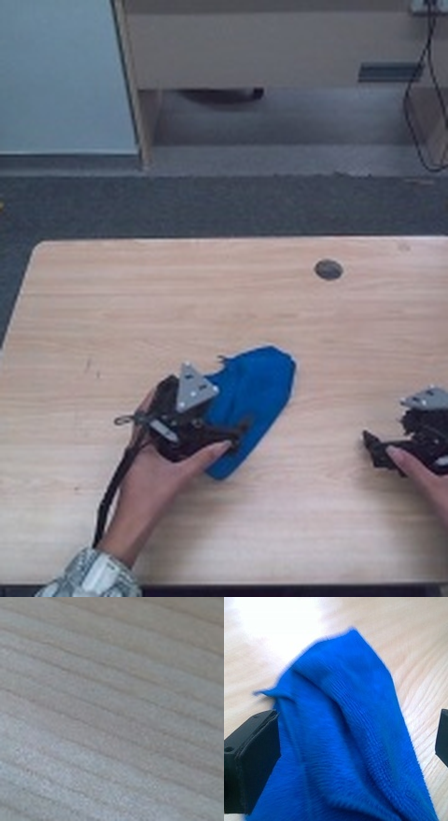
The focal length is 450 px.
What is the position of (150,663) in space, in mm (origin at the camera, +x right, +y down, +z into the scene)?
(10, -12, 116)

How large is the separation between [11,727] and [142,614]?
0.05 meters

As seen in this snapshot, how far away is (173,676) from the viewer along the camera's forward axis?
0.12 m

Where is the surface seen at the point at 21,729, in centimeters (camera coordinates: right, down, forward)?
(-2.2, 0.5, 10.5)

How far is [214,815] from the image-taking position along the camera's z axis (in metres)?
0.10

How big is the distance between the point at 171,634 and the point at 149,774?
39mm

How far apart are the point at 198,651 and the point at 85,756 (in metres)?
0.04

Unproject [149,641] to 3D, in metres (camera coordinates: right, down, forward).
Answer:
(0.009, -0.018, 0.118)

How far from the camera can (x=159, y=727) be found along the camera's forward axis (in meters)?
0.11

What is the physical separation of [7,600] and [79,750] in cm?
4.8

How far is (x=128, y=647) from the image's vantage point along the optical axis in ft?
0.38

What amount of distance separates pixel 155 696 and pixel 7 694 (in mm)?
37

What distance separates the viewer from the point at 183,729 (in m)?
0.11

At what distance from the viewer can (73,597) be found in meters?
0.12

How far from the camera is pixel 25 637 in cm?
11.6

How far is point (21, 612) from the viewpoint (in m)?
0.12

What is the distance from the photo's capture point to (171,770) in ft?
0.34

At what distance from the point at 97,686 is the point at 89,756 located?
18mm
